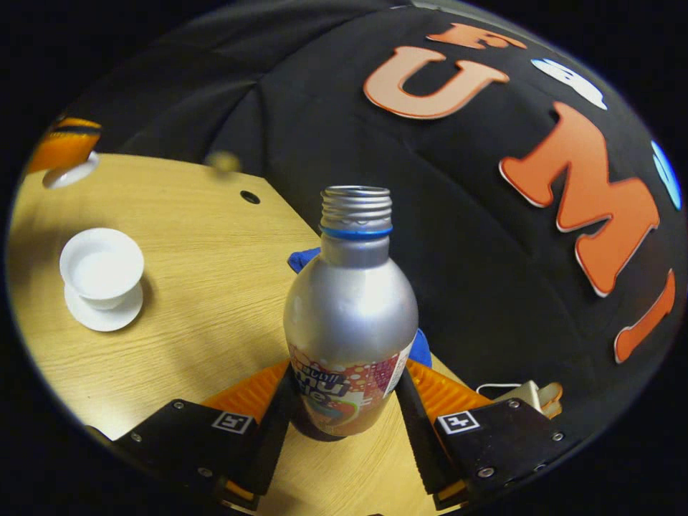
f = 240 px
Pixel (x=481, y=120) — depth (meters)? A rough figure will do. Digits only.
0.25
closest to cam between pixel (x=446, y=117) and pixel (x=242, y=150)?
pixel (x=446, y=117)
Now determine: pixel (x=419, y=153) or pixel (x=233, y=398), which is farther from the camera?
pixel (x=419, y=153)
